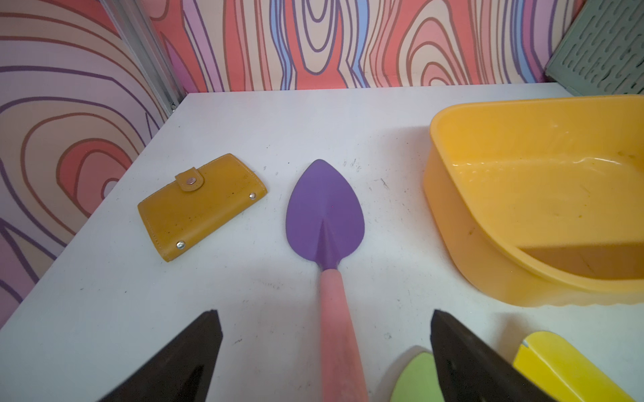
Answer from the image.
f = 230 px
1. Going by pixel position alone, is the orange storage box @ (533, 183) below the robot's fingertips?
no
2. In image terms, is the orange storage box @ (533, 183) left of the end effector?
no
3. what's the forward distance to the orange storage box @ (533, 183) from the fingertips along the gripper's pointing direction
149 mm
